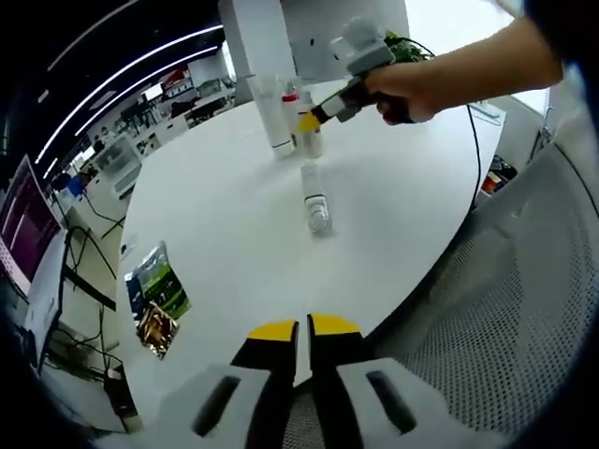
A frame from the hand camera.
The camera's distance to the surface at column 430, row 224 comes out to 23.0 centimeters.
Along the camera's viewing axis, the surface at column 226, row 158 is 45.8 centimeters out.
In terms of distance to the camera, between the surface at column 325, row 154 and the surface at column 424, row 104 the larger belongs to the surface at column 325, row 154.
Out of the surface at column 211, row 260 and the surface at column 311, row 139, closest to the camera is the surface at column 211, row 260.
The camera sees the surface at column 372, row 241 at a depth of 23.1 centimeters.
